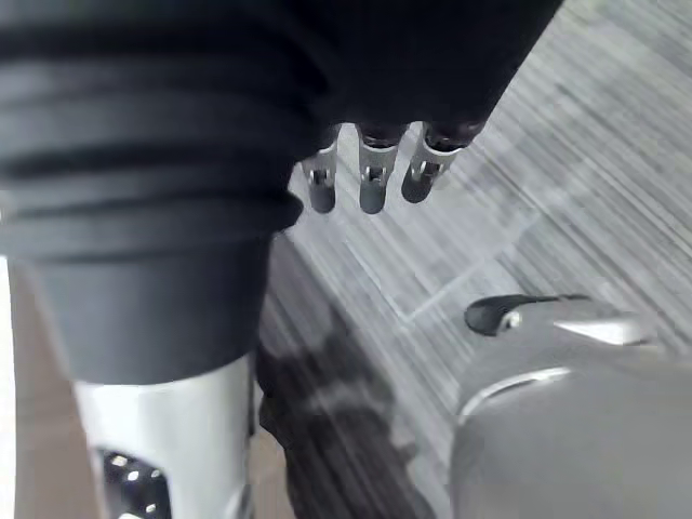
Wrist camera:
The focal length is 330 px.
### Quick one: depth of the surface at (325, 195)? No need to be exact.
17 cm

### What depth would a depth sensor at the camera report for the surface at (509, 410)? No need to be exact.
15 cm

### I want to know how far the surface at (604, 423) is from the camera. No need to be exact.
13 cm

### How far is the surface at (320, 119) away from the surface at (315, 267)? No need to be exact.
66 cm

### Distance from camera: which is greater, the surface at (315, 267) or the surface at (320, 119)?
the surface at (315, 267)

